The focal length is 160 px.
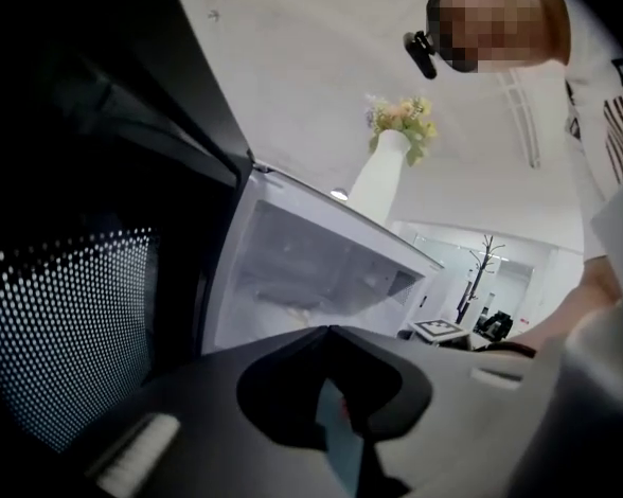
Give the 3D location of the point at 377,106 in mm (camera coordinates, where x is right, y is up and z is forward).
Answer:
(145, 330, 274)

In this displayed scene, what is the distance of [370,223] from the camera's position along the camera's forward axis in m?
0.175

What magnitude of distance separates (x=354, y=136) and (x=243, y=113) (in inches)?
108.91

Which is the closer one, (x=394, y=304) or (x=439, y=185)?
(x=394, y=304)

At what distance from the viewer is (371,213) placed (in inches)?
11.64

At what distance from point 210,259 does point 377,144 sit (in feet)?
1.339

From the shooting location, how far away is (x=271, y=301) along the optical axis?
0.322 metres

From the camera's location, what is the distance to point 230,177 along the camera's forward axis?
0.091 metres

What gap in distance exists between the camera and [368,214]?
295 mm

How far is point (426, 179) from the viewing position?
8.593 ft

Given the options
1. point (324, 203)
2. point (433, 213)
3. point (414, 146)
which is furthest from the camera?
point (433, 213)

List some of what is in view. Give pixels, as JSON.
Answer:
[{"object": "open door", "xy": [66, 341]}]

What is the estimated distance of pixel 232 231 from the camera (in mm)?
135

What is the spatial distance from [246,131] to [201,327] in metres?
5.295

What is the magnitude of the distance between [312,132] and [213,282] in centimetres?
419.0

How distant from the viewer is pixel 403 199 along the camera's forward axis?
3.109 meters

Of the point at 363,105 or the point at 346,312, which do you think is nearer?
the point at 346,312

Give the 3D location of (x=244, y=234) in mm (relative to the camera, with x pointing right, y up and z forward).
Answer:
(-63, 13, 144)
